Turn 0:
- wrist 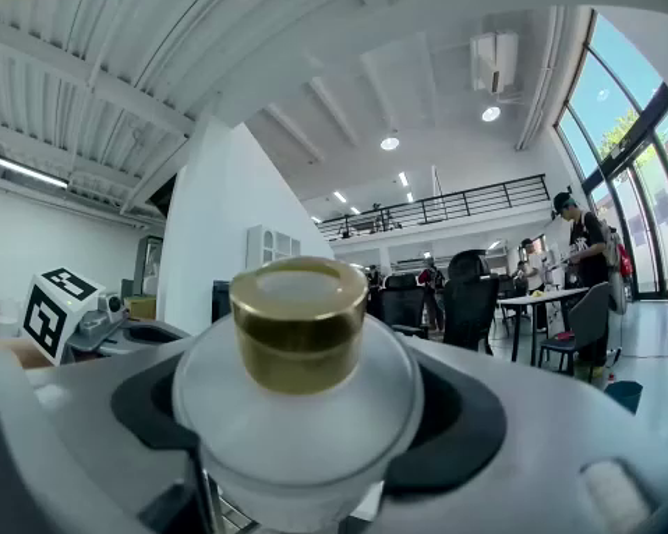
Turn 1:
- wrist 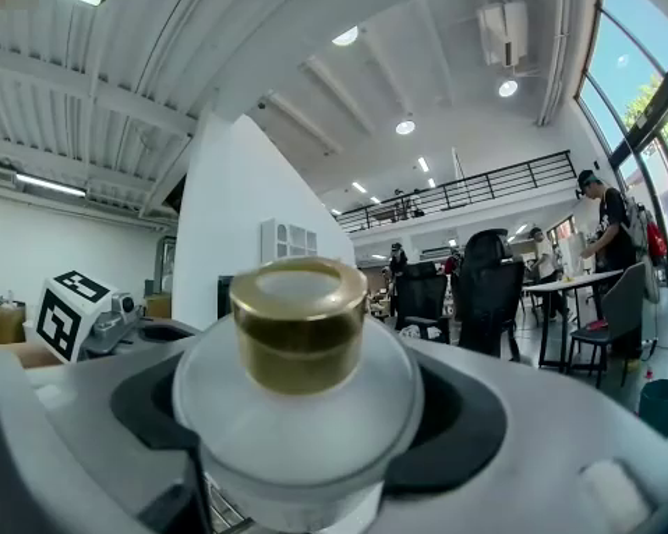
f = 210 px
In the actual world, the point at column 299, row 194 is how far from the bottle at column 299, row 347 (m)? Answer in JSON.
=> {"estimate_m": 3.60}
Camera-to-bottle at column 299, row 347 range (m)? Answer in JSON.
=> {"estimate_m": 0.06}
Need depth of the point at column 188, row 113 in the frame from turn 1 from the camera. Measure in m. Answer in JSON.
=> {"estimate_m": 1.31}
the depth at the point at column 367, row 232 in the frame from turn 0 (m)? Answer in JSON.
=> {"estimate_m": 6.79}
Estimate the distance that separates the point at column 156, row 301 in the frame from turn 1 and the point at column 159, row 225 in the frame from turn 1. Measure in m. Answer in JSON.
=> {"estimate_m": 2.34}
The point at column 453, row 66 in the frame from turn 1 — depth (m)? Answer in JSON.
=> {"estimate_m": 3.36}
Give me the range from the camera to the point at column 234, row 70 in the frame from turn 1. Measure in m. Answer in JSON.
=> {"estimate_m": 0.97}
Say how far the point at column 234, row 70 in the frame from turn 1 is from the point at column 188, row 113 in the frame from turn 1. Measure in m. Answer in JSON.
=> {"estimate_m": 0.73}
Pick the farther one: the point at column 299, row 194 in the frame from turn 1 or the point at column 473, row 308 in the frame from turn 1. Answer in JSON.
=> {"estimate": "point at column 299, row 194 in the frame from turn 1"}
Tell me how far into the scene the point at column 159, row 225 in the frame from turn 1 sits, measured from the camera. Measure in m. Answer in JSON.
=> {"estimate_m": 3.09}
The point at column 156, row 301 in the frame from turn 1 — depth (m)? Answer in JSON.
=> {"estimate_m": 1.70}
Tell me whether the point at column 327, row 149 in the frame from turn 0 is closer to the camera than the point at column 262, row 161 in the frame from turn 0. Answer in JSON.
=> {"estimate": false}
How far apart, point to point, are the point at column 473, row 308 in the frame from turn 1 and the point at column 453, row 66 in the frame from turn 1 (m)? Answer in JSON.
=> {"estimate_m": 5.87}
